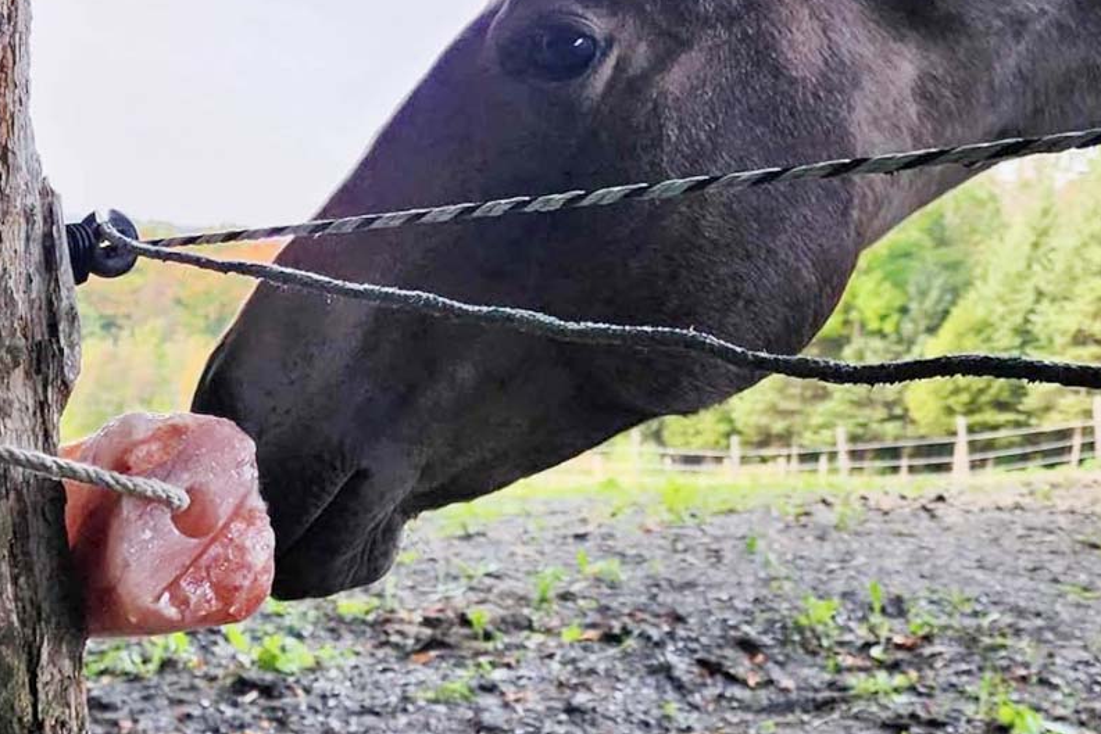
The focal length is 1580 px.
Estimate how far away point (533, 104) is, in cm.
136.6
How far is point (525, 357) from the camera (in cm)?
136.9
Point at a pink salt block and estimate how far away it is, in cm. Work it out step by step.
Location: (161, 539)
Edge pixels: (164, 630), (178, 414)
Size in pixels = sqrt((178 - 164)**2 + (630 - 414)**2) = 216 px
Real size ~ 14.0 cm
Depth = focal length * real size / size in pixels = 1580 * 14.0 / 216 = 102.4 cm
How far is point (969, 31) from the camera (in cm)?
145.8
